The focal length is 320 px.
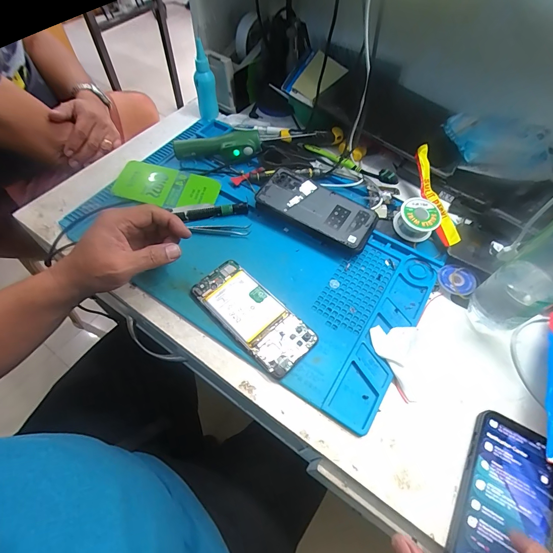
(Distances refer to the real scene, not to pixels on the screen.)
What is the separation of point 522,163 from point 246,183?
1.379 ft

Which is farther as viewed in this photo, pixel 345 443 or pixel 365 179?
pixel 365 179

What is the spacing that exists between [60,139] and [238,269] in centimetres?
47.1

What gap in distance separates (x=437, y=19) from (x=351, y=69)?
14.2 centimetres

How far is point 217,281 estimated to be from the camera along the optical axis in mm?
408

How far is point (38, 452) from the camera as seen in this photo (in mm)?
293

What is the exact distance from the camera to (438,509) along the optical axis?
0.294m

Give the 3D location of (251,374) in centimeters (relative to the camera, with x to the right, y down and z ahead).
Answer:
(-2.8, 10.8, 35.3)

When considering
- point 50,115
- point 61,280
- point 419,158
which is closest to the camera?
point 61,280

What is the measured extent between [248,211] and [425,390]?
32.5cm

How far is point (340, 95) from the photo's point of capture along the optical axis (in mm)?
564

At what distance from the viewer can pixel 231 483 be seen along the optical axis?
0.442m

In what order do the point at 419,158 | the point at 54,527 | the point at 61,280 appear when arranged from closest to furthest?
1. the point at 54,527
2. the point at 61,280
3. the point at 419,158

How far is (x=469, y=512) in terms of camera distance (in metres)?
0.285

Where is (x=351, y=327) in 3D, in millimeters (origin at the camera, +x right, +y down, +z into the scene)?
(90, 61, 386)

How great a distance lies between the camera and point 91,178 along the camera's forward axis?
53.0cm

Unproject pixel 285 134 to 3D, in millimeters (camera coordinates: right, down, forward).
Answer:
(15, -234, 529)

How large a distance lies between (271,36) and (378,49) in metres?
0.181

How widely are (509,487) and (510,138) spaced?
44.6cm

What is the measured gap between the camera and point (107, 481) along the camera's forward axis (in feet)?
1.002

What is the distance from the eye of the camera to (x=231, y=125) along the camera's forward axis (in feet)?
1.931

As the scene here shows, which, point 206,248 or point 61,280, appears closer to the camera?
point 61,280
